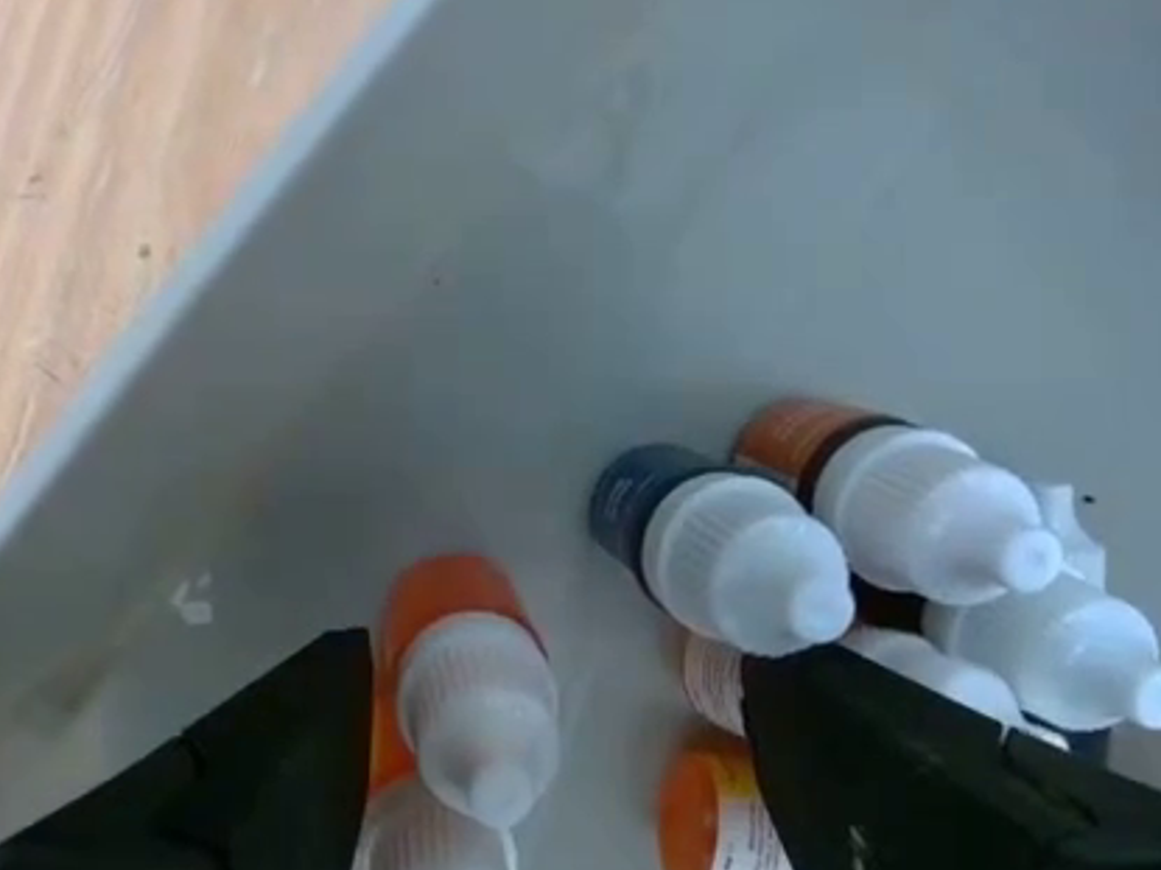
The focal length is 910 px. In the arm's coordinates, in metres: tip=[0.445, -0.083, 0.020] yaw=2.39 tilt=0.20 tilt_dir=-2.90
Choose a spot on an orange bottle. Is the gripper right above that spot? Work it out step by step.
Orange bottle: pixel (457, 686)
Going straight down, the gripper lands at: (550, 644)
Offset right in the picture ≈ -0.013 m
Offset up in the picture ≈ 0.002 m
Picture right, in the arm's axes = (cos(yaw), sin(yaw)) = (cos(2.39), sin(2.39)) = (-0.731, 0.683)
Picture up, in the arm's axes = (-sin(yaw), cos(yaw)) = (-0.683, -0.731)
Move = offset right × picture right + offset up × picture up = -0.013 × (-0.731, 0.683) + 0.002 × (-0.683, -0.731) = (0.008, -0.010) m
New position = tip + move = (0.445, -0.083) + (0.008, -0.010) = (0.453, -0.093) m
Length of the move = √(0.008² + (-0.010)²) = 0.013 m
Lined up (within 0.02 m)? 0.013 < 0.02, so yes
